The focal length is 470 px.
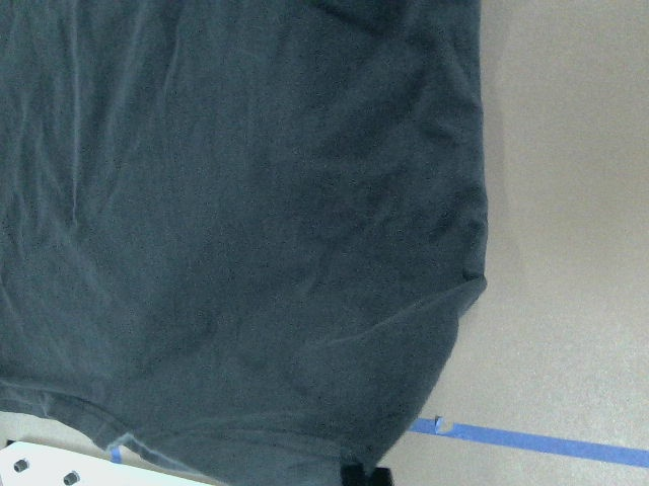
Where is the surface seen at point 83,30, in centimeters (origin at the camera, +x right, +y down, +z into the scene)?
(-15.6, -13.6, 30.1)

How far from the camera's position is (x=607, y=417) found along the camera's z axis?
244 mm

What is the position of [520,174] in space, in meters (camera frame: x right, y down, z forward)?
(0.097, -0.033, 0.233)

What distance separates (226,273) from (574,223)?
204 mm

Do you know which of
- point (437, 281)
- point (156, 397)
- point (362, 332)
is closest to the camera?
point (437, 281)

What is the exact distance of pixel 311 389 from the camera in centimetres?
29.9

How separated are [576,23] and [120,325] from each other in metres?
0.340

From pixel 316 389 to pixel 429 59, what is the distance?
20.4cm

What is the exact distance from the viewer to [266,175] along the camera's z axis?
28.1 centimetres

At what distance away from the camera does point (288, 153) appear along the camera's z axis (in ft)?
0.896

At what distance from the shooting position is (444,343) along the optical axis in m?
0.258

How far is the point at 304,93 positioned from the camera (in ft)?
0.860

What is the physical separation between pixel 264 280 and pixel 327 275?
0.141ft

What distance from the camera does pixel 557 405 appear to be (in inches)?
9.91

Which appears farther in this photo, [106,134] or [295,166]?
[106,134]

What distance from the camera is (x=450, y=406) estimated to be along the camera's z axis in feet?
0.895

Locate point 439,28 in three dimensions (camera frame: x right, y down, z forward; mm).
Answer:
(56, -104, 229)

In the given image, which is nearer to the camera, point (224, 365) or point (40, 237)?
point (224, 365)

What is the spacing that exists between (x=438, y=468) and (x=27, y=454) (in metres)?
0.370

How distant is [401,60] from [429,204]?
0.248 ft

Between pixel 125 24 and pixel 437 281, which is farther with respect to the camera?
pixel 125 24

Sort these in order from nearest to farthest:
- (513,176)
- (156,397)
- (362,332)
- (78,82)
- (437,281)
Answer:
(513,176) → (437,281) → (362,332) → (78,82) → (156,397)

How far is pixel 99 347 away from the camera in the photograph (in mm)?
360
